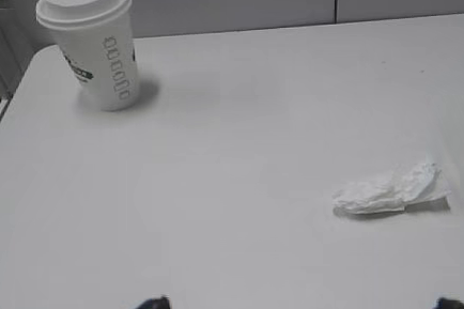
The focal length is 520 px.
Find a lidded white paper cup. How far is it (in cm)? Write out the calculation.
Location: (91, 43)
Endpoints: (67, 60), (129, 20)
Apparent size = sqrt((129 - 67)^2 + (60 - 20)^2) = 74 px
Physical size ≈ 7.4 cm
Depth = focal length * physical size / apparent size = 520 * 7.4 / 74 = 52.0 cm
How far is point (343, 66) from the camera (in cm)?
62.8
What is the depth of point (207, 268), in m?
0.430
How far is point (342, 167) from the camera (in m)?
0.509
